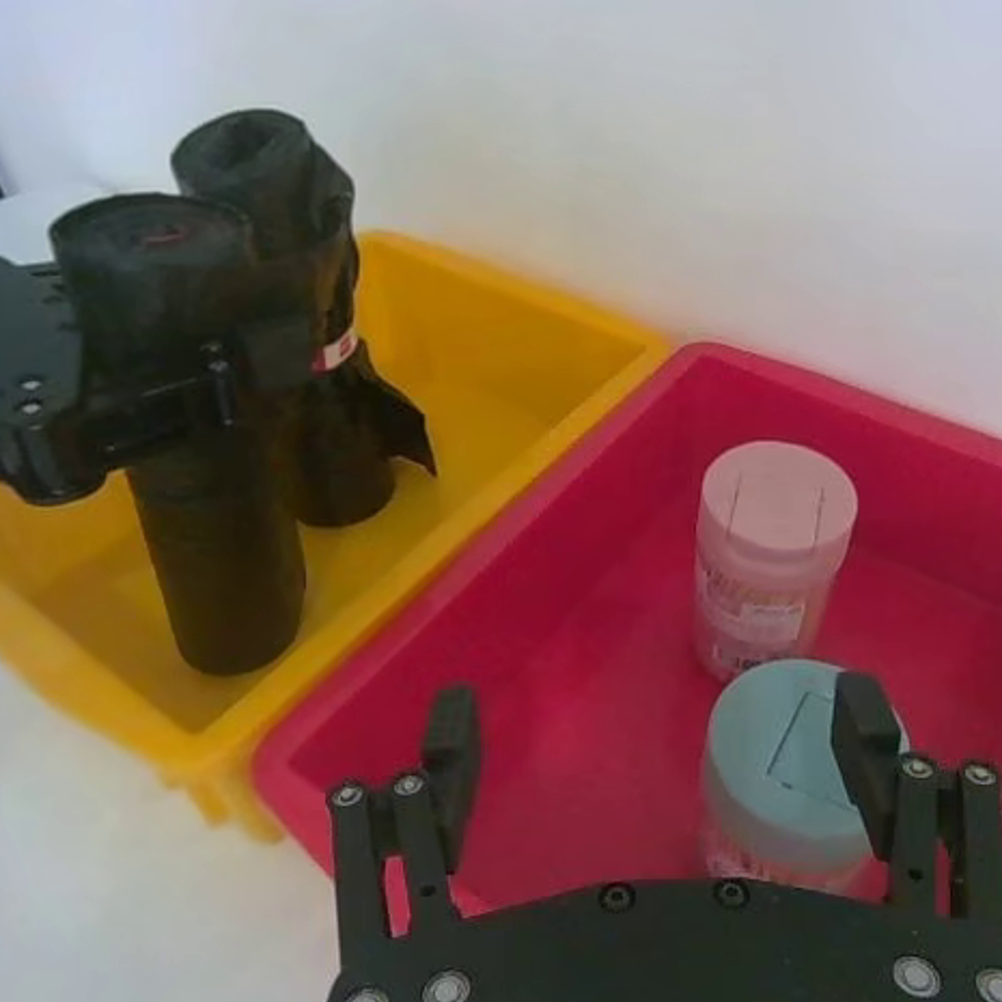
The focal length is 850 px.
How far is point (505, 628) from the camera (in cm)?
29.0
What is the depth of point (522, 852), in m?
0.27
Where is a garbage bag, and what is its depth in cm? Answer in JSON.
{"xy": [214, 539], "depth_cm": 26.1}
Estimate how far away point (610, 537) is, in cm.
33.5
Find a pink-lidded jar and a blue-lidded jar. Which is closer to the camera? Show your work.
Pink-lidded jar: at (776, 552), depth ≈ 25.5 cm
Blue-lidded jar: at (791, 776), depth ≈ 19.9 cm
Compare the depths: 19.9 < 25.5
Answer: blue-lidded jar
